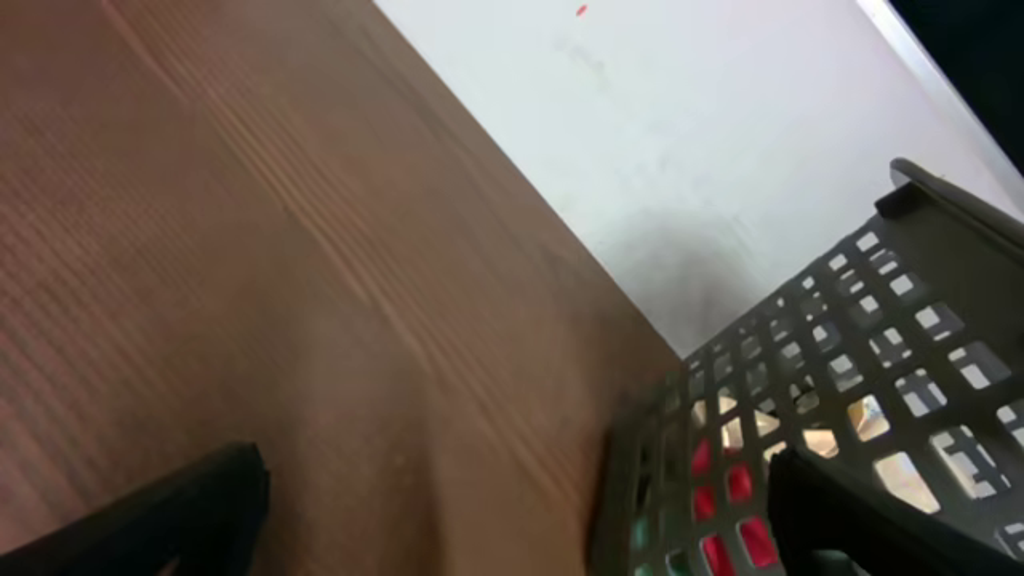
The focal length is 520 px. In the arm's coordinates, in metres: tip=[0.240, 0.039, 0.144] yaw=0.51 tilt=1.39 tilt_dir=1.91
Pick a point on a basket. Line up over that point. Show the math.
Basket: at (866, 368)
Going straight down, the gripper lands: below the picture
Gap right in the picture ≈ 0.195 m
Gap up in the picture ≈ 0.117 m
Picture right, in the arm's axes = (cos(yaw), sin(yaw)) = (cos(0.51), sin(0.51)) = (0.873, 0.488)
Picture up, in the arm's axes = (-sin(yaw), cos(yaw)) = (-0.488, 0.873)
Move = gap right × picture right + gap up × picture up = 0.195 × (0.873, 0.488) + 0.117 × (-0.488, 0.873) = (0.113, 0.197) m
Goal = tip + move = (0.240, 0.039) + (0.113, 0.197) = (0.353, 0.236) m
Length of the move = √(0.113² + 0.197²) = 0.227 m
Lined up before the move (within 0.02 m)? 0.227 ≥ 0.02, so no
